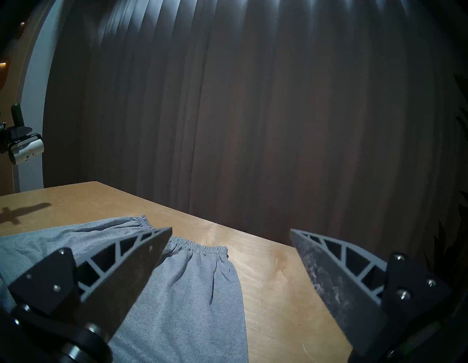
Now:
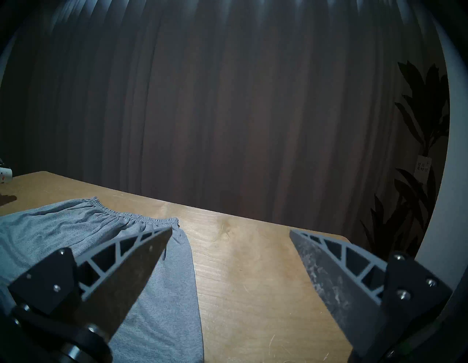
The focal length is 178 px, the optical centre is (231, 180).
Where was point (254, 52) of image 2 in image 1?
[308, 61]
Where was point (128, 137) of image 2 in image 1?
[179, 151]
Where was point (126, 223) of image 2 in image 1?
[172, 249]
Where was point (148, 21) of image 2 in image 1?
[197, 36]
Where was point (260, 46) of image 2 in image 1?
[314, 55]
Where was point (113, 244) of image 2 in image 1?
on the gripper
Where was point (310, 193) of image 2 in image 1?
[371, 217]
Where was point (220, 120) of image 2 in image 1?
[271, 134]
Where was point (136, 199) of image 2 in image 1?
[184, 218]
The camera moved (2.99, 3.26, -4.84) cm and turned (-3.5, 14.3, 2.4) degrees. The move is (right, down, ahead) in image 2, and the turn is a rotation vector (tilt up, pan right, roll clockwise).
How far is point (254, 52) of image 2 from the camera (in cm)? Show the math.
Match in image 1: (308, 61)
Lens distortion: too large to triangulate
Depth by eye ≈ 98.9 cm
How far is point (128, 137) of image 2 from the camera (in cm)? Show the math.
Match in image 1: (179, 151)
Lens distortion: too large to triangulate
Depth by eye ≈ 119.2 cm
